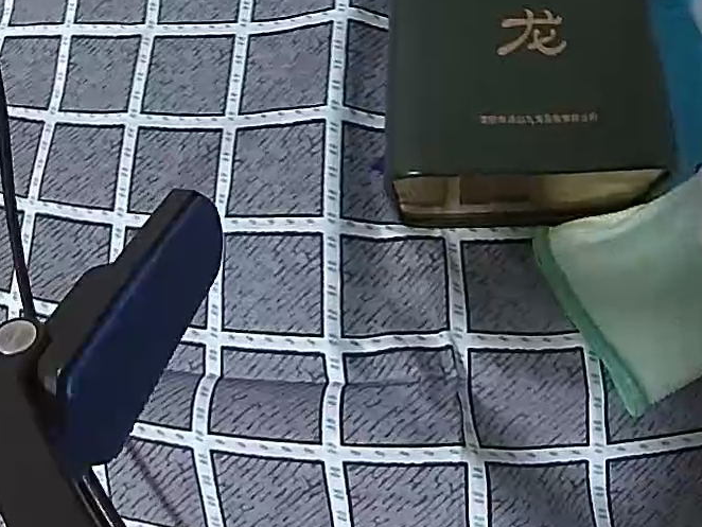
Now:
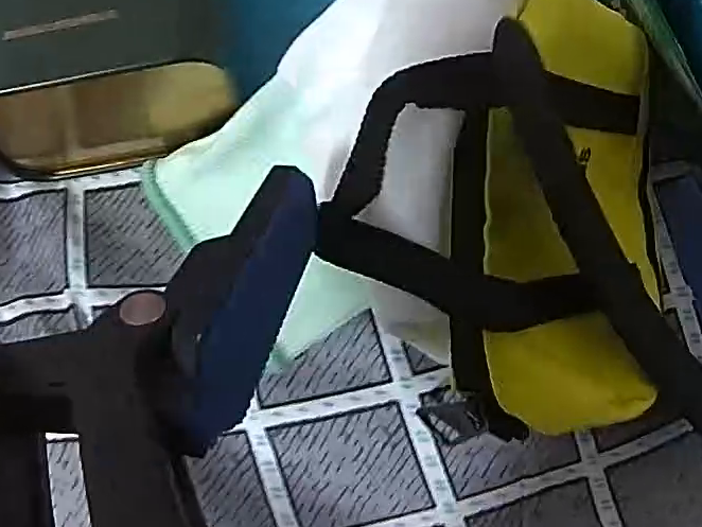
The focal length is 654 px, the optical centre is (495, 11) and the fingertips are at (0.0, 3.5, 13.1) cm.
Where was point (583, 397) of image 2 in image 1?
out of view
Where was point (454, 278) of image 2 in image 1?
out of view
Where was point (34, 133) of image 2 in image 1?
[423, 186]
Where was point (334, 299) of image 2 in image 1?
[697, 360]
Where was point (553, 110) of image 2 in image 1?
out of view
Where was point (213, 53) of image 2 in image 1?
[669, 165]
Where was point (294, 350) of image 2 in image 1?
[654, 398]
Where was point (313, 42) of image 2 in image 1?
out of view
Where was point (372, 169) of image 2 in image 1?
out of view
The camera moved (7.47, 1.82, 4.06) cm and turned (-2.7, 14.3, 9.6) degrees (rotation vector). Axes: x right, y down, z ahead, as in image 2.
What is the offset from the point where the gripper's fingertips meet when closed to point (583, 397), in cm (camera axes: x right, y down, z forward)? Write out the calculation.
Match in image 1: out of view, so can't triangulate
Depth ≈ 12.9 cm
Right of the camera ≈ 2.0 cm
Down from the camera ≈ 8.8 cm
Offset = (right, down, depth) - fingertips = (2.0, 8.8, 12.9) - (0.0, 3.5, 13.1) = (2.0, 5.3, -0.2) cm
Would closing now pinch that exact spot? no
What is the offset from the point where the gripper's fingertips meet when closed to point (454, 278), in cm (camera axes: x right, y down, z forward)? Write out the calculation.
Match in image 1: out of view, so can't triangulate
Depth ≈ 12.5 cm
Right of the camera ≈ -0.8 cm
Down from the camera ≈ 5.4 cm
Offset = (right, down, depth) - fingertips = (-0.8, 5.4, 12.5) - (0.0, 3.5, 13.1) = (-0.8, 1.9, -0.6) cm
Would closing now pinch that exact spot? maybe
